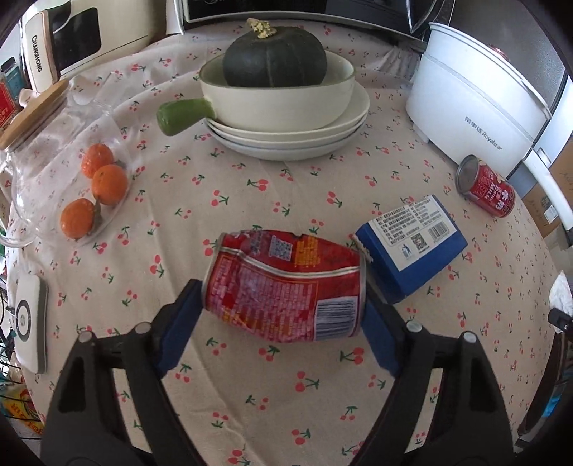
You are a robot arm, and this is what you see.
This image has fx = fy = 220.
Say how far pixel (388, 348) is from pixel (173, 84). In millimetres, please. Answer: The distance is about 304 mm.
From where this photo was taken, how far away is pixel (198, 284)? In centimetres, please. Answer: Around 10.3 cm.
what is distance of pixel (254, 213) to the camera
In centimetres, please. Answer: Roughly 16.9 cm from the viewpoint.
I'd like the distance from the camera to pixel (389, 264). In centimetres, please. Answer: Roughly 12.2 cm.
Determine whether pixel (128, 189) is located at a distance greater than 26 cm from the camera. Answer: No
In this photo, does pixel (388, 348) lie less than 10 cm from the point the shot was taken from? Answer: Yes
